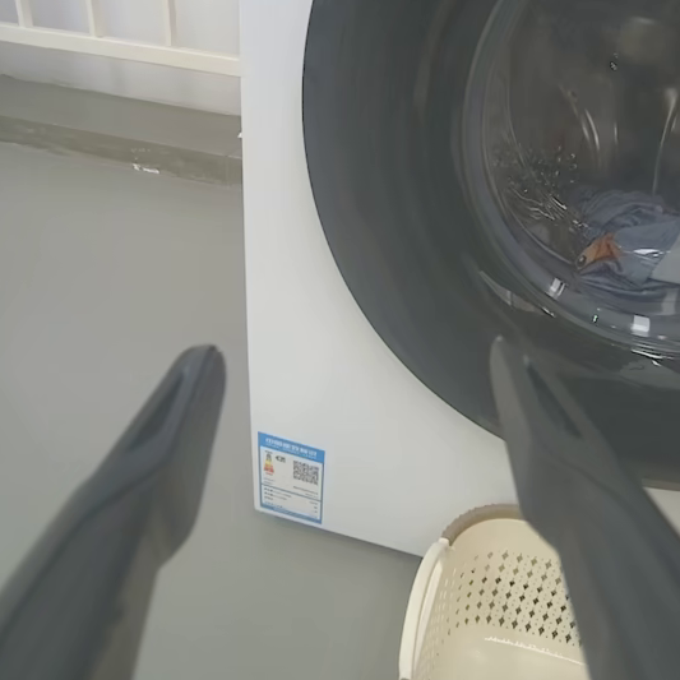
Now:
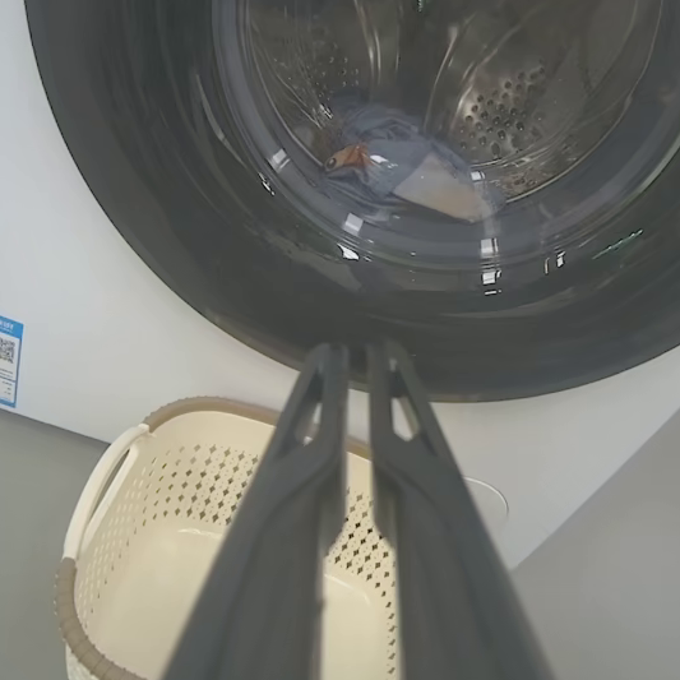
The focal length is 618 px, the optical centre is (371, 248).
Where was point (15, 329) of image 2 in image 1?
[318, 456]
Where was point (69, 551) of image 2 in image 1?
[404, 672]
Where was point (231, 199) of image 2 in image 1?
[496, 318]
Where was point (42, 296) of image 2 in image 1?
[340, 426]
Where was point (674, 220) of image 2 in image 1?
out of view
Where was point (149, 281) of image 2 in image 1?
[429, 400]
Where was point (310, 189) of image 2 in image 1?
[567, 292]
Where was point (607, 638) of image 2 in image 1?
out of view
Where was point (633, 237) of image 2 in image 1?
out of view
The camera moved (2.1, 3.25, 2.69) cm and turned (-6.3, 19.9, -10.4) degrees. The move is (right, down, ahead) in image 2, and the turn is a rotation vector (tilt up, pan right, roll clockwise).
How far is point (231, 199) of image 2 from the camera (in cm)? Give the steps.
Match in image 1: (496, 318)
Lens distortion: small
With the camera's turn undone = (496, 318) rotated by (6.3, -19.9, 10.4) degrees = (272, 251)
Shift in y = 251 − 199 = 52 px
Pixels from centre = 251 − 248 = 3 px
Depth = (focal length × move down − pixels from centre × move ahead) / shift = (618 × 3.25 − 3 × 2.69) / 52 = (2008.5 − 8.07) / 52 = 2000.43 / 52 = 38.5 cm
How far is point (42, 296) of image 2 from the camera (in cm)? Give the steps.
Match in image 1: (340, 426)
Lens distortion: small
With the camera's turn undone = (340, 426) rotated by (6.3, -19.9, 10.4) degrees = (88, 337)
Shift in x = 88 − 42 = 46 px
Pixels from centre = 88 − 371 = -283 px
Depth = (focal length × move right − pixels from centre × move ahead) / shift = (618 × 2.1 − (-283) × 2.69) / 46 = (1297.8 − (-761.27)) / 46 = 2059.07 / 46 = 44.8 cm
